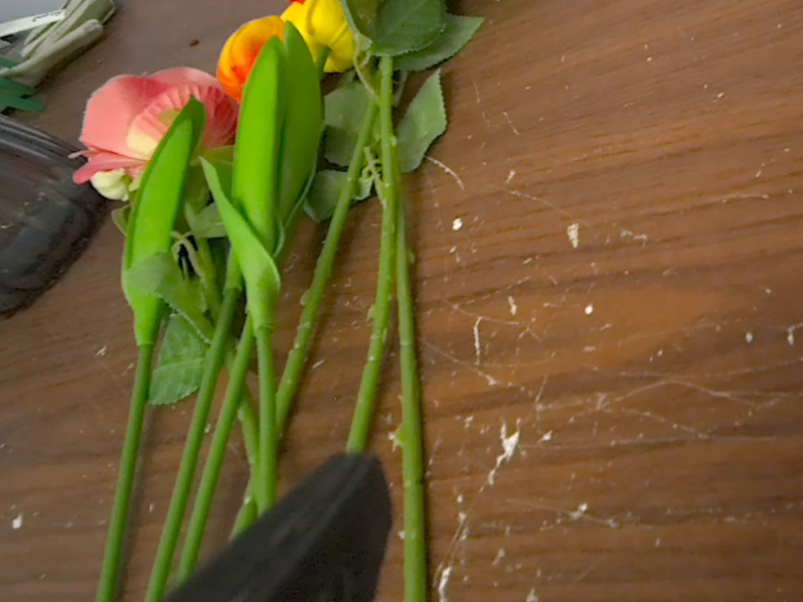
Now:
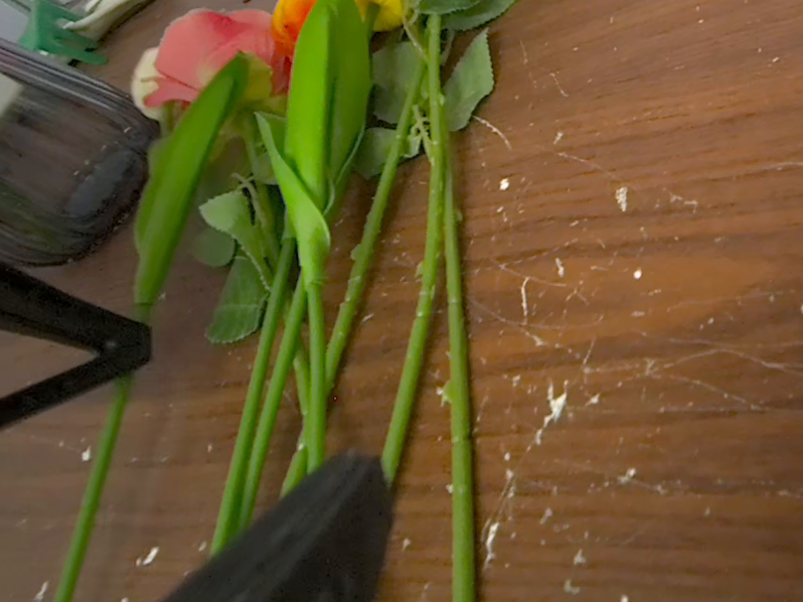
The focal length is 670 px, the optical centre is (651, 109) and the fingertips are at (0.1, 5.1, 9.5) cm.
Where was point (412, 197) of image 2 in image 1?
[364, 239]
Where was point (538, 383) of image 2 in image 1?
[490, 423]
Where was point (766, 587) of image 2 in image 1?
out of view
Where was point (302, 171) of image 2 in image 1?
[251, 215]
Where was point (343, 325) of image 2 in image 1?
[292, 372]
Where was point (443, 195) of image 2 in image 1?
[396, 236]
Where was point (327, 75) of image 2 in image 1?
[276, 119]
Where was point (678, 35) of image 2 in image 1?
[627, 72]
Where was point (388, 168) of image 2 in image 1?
[339, 211]
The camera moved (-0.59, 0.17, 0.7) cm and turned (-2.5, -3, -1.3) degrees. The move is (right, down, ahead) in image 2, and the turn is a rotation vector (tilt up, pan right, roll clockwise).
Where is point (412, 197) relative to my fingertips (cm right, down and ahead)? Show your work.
Same point in image 1: (364, 239)
Lens distortion: small
With the camera's turn undone = (364, 239) rotated by (2.5, 3, 1.3) degrees = (404, 201)
Disparity in x = 404 - 412 = -8 px, too small to triangulate
Estimated depth: about 29.9 cm
Right of the camera: about -10.7 cm
Down from the camera: about 3.6 cm
Offset = (right, down, depth) - fingertips = (-10.7, 3.6, 29.9) - (0.1, 5.1, 9.5) = (-10.8, -1.5, 20.4) cm
Between the fingers? no
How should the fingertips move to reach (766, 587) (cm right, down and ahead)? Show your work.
Same point in image 1: out of view, so can't triangulate
Estimated depth: about 16.0 cm
Right of the camera: about 2.7 cm
Down from the camera: about 10.7 cm
Offset = (right, down, depth) - fingertips = (2.7, 10.7, 16.0) - (0.1, 5.1, 9.5) = (2.6, 5.6, 6.5) cm
Between the fingers? no
